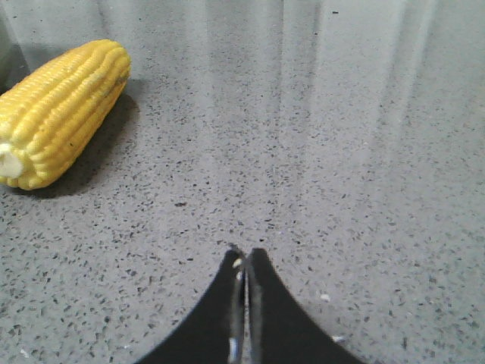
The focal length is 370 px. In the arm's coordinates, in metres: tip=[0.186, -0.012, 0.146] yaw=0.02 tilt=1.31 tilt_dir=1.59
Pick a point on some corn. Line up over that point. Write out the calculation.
Corn: pixel (53, 111)
Where the gripper would land: (250, 341)
Offset right in the image ≈ -0.100 m
Offset up in the image ≈ 0.107 m
Image right, in the arm's axes = (cos(yaw), sin(yaw)) = (cos(0.02), sin(0.02)) = (1.000, 0.020)
Image up, in the arm's axes = (-sin(yaw), cos(yaw)) = (-0.020, 1.000)
Move = offset right * image right + offset up * image up = -0.100 * (1.000, 0.020) + 0.107 * (-0.020, 1.000) = (-0.102, 0.105) m
New position = tip + move = (0.186, -0.012) + (-0.102, 0.105) = (0.084, 0.093) m
Distance to move = sqrt((-0.102)^2 + 0.105^2) = 0.146 m
Lined up to begin with (within 0.02 m)? 0.146 >= 0.02, so no
